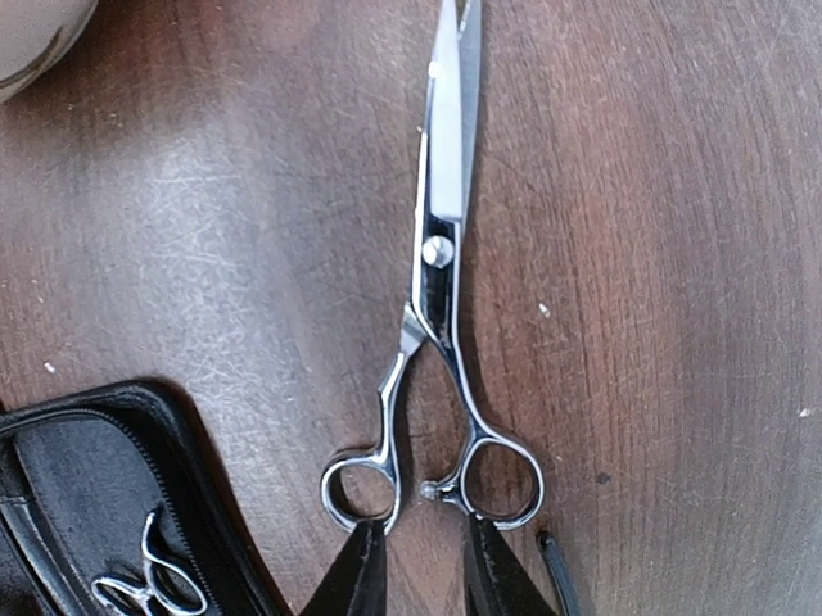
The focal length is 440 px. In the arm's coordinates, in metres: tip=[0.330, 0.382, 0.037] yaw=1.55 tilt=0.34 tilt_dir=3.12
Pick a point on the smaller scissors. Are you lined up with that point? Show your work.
Smaller scissors: pixel (130, 597)
Where the gripper would land: (424, 494)
Offset right in the picture ≈ -0.113 m
Offset up in the picture ≈ -0.056 m
Picture right, in the arm's axes = (cos(yaw), sin(yaw)) = (cos(1.55), sin(1.55)) = (0.021, 1.000)
Picture up, in the arm's axes = (-sin(yaw), cos(yaw)) = (-1.000, 0.021)
Move = offset right × picture right + offset up × picture up = -0.113 × (0.021, 1.000) + (-0.056) × (-1.000, 0.021) = (0.054, -0.114) m
Goal = tip + move = (0.330, 0.382) + (0.054, -0.114) = (0.384, 0.268) m
Length of the move = √(0.054² + (-0.114)²) = 0.126 m
Lined up (within 0.02 m)? 0.126 ≥ 0.02, so no
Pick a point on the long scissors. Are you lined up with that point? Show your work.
Long scissors: pixel (452, 102)
Where the gripper would land: (424, 494)
Offset right in the picture ≈ 0.009 m
Offset up in the picture ≈ 0.105 m
Picture right, in the arm's axes = (cos(yaw), sin(yaw)) = (cos(1.55), sin(1.55)) = (0.021, 1.000)
Picture up, in the arm's axes = (-sin(yaw), cos(yaw)) = (-1.000, 0.021)
Move = offset right × picture right + offset up × picture up = 0.009 × (0.021, 1.000) + 0.105 × (-1.000, 0.021) = (-0.105, 0.011) m
Goal = tip + move = (0.330, 0.382) + (-0.105, 0.011) = (0.225, 0.393) m
Length of the move = √((-0.105)² + 0.011²) = 0.106 m
Lined up (within 0.02 m)? 0.106 ≥ 0.02, so no
